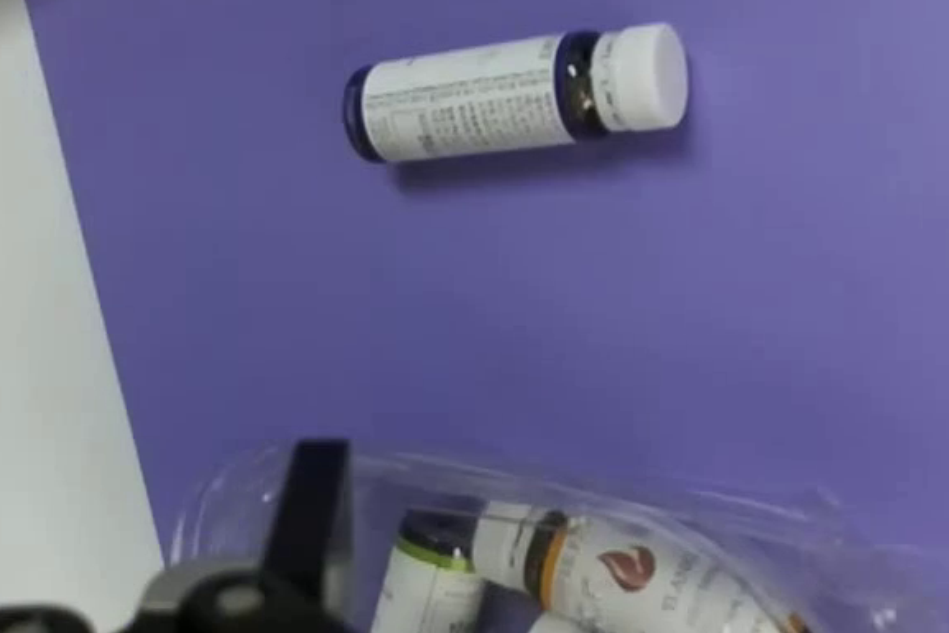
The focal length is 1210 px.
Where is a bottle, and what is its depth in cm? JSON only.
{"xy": [576, 86], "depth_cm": 25.6}
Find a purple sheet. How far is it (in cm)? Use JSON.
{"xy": [796, 295], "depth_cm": 25.7}
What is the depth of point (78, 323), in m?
0.370
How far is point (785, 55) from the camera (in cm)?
25.6
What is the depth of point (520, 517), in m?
0.271
